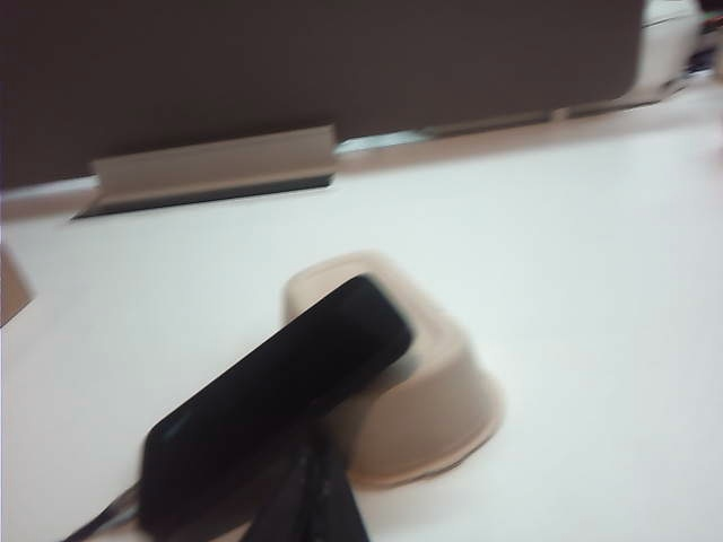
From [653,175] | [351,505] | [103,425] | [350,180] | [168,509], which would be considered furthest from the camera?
[350,180]

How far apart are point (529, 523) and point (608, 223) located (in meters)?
0.32

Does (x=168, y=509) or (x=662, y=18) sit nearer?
(x=168, y=509)

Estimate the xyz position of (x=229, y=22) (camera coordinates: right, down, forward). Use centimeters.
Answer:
(-18.4, -33.0, 68.9)

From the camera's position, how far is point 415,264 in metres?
0.47

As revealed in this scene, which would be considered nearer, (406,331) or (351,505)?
(351,505)

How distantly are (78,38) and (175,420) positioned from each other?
646mm

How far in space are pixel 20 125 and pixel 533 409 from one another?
851mm

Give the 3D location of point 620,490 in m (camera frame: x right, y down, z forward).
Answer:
(0.121, 0.106, 0.247)

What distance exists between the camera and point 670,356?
1.040 feet

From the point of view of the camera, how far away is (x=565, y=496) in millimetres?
250

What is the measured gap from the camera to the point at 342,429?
10.80 inches

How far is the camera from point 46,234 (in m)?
0.70

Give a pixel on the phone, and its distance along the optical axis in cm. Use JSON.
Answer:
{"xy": [277, 400], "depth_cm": 26.4}

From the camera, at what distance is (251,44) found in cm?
70.3

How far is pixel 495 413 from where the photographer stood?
0.30 m

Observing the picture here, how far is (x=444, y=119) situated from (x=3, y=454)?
0.64m

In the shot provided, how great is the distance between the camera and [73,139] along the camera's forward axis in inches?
31.32
